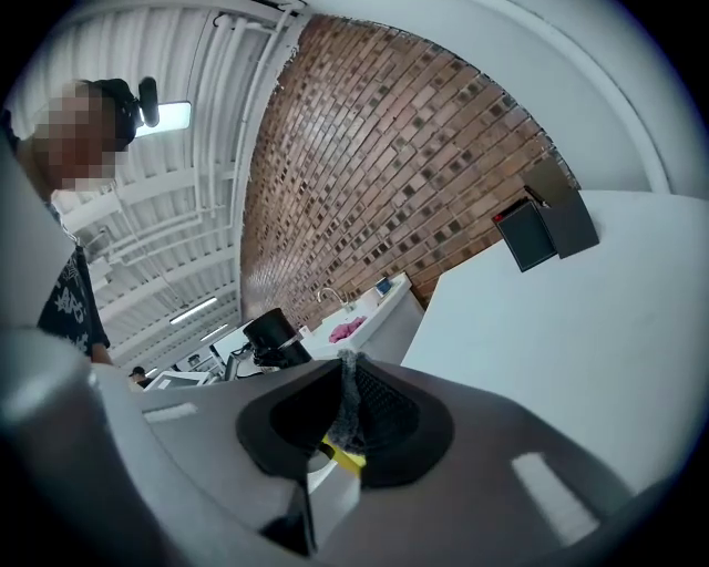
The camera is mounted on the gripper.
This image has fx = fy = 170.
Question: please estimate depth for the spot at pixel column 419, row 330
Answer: ~15.0 inches.

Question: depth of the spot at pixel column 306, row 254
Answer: ~50.5 inches.

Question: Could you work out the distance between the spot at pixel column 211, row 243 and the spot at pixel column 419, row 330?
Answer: ~129.7 inches.

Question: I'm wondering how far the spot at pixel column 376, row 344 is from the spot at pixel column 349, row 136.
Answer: ~37.1 inches.

